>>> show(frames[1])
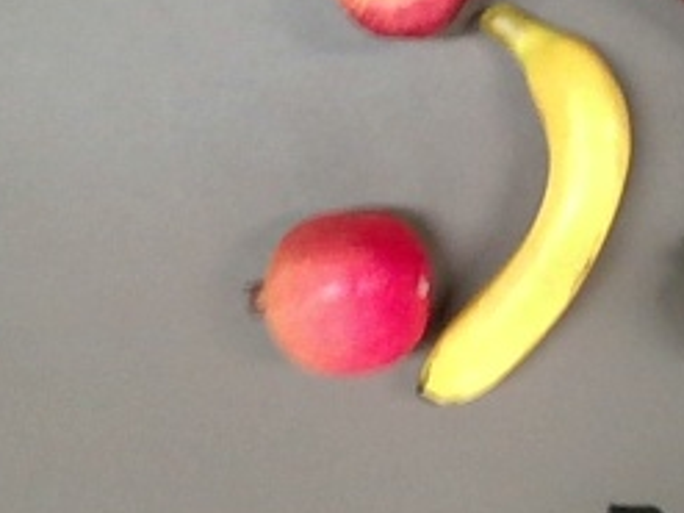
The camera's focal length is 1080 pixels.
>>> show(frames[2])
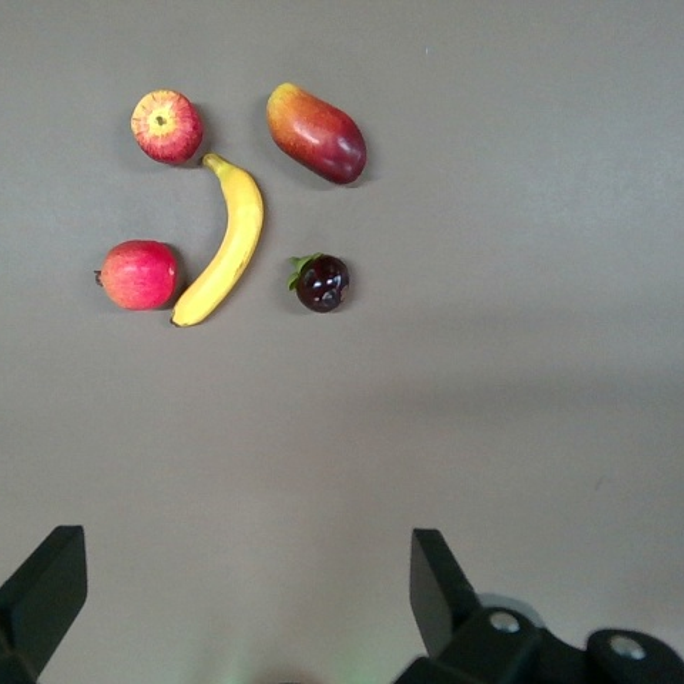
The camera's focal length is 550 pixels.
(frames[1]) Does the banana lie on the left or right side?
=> right
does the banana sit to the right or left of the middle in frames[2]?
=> left
